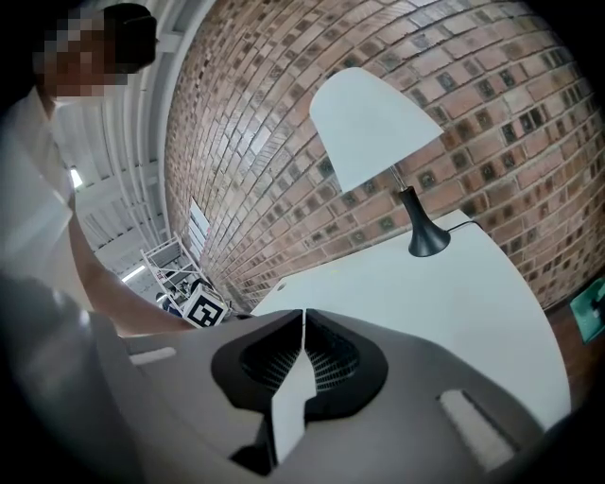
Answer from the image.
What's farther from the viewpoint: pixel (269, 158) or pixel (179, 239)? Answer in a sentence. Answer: It's pixel (179, 239).
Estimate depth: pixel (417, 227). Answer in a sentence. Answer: I'd estimate 25.2 centimeters.
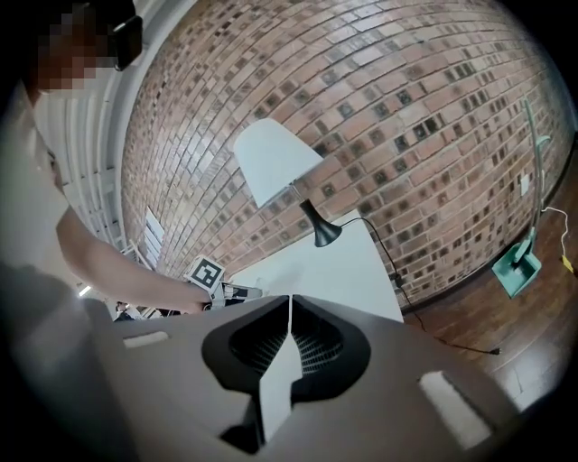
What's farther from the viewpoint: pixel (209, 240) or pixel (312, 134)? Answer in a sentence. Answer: It's pixel (209, 240).
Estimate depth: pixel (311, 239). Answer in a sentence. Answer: I'd estimate 49.0 centimeters.
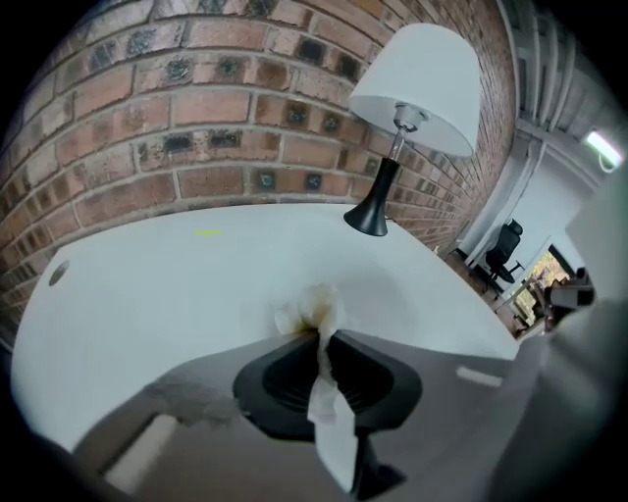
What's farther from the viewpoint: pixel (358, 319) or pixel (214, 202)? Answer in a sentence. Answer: It's pixel (214, 202).
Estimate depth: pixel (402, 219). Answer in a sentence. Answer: I'd estimate 56.3 centimeters.
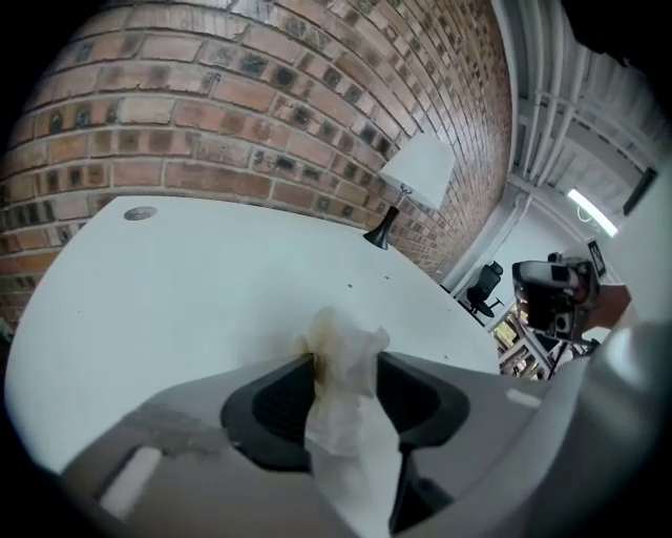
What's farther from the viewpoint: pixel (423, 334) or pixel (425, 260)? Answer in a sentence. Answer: It's pixel (425, 260).
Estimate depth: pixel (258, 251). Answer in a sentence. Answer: I'd estimate 21.2 centimeters.
